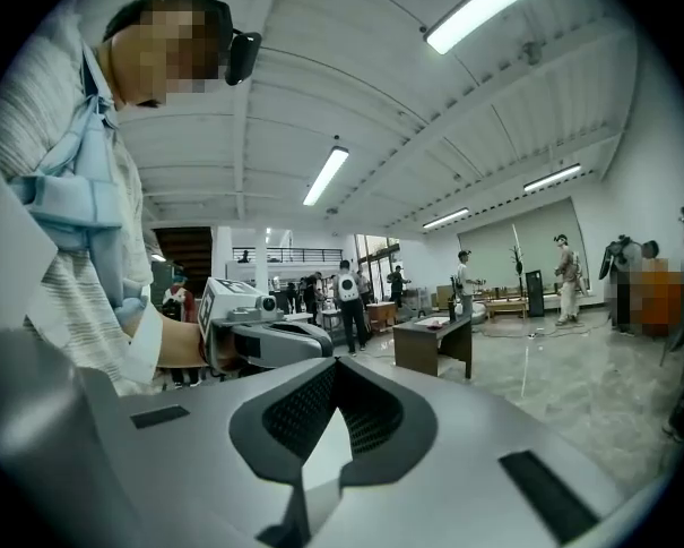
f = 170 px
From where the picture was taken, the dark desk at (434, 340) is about 1.19m away.
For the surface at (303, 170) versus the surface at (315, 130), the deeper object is the surface at (303, 170).
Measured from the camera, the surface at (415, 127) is 1.55m away.
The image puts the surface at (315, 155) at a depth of 1.95m.
